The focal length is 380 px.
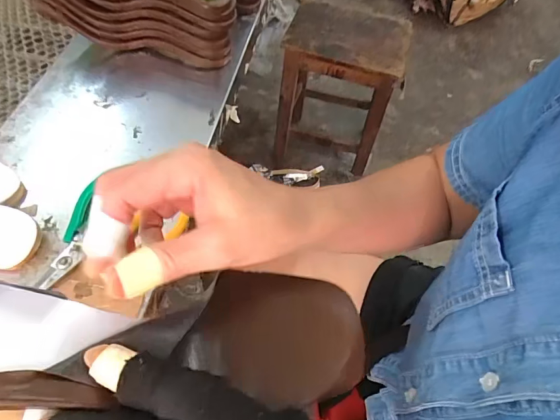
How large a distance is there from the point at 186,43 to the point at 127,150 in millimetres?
171

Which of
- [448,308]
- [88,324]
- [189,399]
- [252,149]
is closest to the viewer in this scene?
[189,399]

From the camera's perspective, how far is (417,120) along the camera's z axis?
1517 millimetres

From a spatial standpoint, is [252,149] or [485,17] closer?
[252,149]

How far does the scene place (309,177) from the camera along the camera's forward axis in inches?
52.62

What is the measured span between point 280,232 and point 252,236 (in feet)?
0.060

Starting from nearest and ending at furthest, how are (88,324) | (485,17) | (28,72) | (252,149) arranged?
1. (88,324)
2. (28,72)
3. (252,149)
4. (485,17)

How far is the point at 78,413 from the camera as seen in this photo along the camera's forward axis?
0.173m

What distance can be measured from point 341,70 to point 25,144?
76.0 centimetres

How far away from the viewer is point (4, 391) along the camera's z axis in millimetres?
162

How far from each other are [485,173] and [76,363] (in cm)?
29.0

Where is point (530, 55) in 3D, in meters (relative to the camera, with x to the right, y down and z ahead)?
(1.150, -0.709, 1.734)

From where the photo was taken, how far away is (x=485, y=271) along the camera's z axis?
0.224 metres

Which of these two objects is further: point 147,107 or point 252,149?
point 252,149

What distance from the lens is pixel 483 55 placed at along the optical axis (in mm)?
1701

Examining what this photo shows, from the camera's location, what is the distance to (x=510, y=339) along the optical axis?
8.22 inches

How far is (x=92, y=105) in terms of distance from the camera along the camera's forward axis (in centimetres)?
46.8

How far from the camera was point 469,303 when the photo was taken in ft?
0.768

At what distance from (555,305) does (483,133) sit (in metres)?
0.149

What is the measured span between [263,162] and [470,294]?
1173 mm

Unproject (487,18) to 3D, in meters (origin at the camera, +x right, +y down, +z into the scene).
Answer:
(0.940, -0.872, 1.718)

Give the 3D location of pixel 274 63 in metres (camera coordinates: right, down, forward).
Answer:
(-0.024, -0.590, 1.542)

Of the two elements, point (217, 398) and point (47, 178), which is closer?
point (217, 398)
